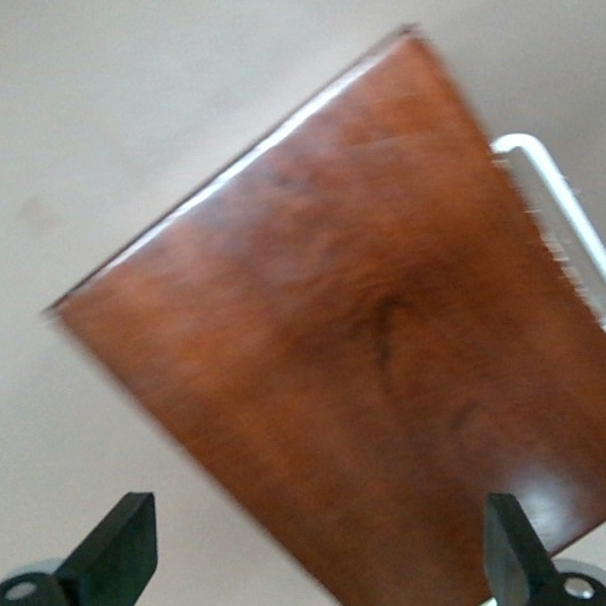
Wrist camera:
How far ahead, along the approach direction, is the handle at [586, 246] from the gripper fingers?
0.241 m
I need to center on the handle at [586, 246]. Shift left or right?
right
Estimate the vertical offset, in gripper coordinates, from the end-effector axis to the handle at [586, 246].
up 0.076 m
